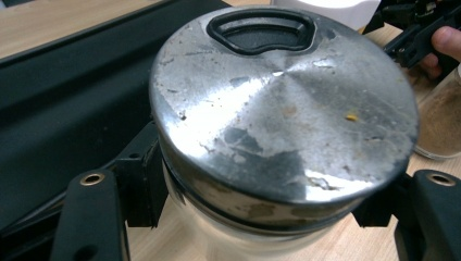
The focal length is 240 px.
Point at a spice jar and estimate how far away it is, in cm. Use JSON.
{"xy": [439, 140], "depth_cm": 21.8}
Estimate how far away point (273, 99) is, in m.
0.067
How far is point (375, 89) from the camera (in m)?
0.071
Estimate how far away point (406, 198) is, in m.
0.072
